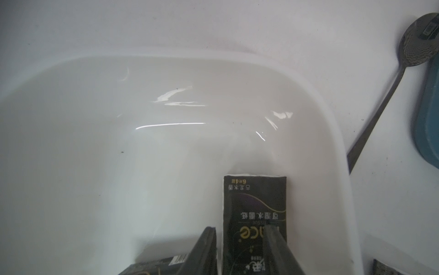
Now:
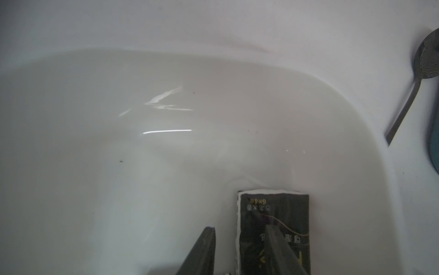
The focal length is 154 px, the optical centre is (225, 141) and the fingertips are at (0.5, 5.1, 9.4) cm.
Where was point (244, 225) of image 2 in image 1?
[226, 203]
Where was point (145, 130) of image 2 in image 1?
[146, 124]
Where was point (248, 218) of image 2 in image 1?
[230, 197]
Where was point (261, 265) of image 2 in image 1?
[241, 240]
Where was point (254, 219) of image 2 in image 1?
[235, 198]
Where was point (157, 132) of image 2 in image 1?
[157, 126]
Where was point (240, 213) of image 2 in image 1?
[224, 193]
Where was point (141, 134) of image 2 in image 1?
[143, 128]
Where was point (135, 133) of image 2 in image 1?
[137, 127]
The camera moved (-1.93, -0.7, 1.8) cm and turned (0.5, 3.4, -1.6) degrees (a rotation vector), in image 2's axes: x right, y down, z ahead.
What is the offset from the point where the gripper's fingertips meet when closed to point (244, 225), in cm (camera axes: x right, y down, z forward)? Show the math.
In image 1: (226, 203)
Lens distortion: small
Without the rotation = (226, 203) rotated by (-0.5, -3.4, 1.6) degrees = (215, 205)
Disparity in x = 215 - 244 = -29 px
Pixels from centre = 215 - 225 = -10 px
Depth = (focal length × move right - pixels from centre × move ahead) / disparity = (154 × (-1.93) - (-10) × 1.8) / (-29) = (-297.22 - (-18)) / (-29) = -279.22 / (-29) = 9.6 cm
Right of the camera ≈ 1.2 cm
Down from the camera ≈ 4.9 cm
From the fingertips = (right, down, depth) - fingertips = (1.2, 4.9, 9.6) - (0.5, 5.1, 9.4) = (0.7, -0.2, 0.2) cm
Between the fingers? yes
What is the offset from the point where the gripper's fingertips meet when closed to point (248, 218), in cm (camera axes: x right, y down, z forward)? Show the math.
In image 1: (230, 197)
Lens distortion: small
Without the rotation = (230, 197) rotated by (-0.5, -3.4, 1.6) degrees = (219, 199)
Disparity in x = 219 - 248 = -29 px
Pixels from centre = 219 - 225 = -6 px
Depth = (focal length × move right - pixels from centre × move ahead) / disparity = (154 × (-1.93) - (-6) × 1.8) / (-29) = (-297.22 - (-10.8)) / (-29) = -286.42 / (-29) = 9.9 cm
Right of the camera ≈ 1.5 cm
Down from the camera ≈ 4.6 cm
From the fingertips = (right, down, depth) - fingertips = (1.5, 4.6, 9.9) - (0.5, 5.1, 9.4) = (1.0, -0.5, 0.5) cm
Between the fingers? maybe
